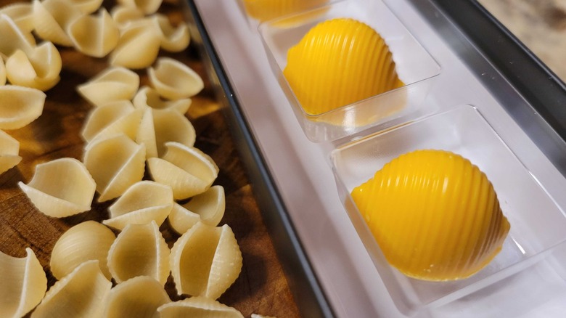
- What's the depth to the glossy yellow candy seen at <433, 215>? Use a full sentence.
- The range from the camera to the glossy yellow candy seen at <433, 215> is 161mm.
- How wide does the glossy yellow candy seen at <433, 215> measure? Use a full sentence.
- Width-wise, the glossy yellow candy seen at <433, 215> comes in at 27mm.
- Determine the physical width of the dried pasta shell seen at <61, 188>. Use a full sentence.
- The width of the dried pasta shell seen at <61, 188> is 14mm.
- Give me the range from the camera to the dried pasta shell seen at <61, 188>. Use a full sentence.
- Along the camera's viewing axis, the dried pasta shell seen at <61, 188> is 191mm out.
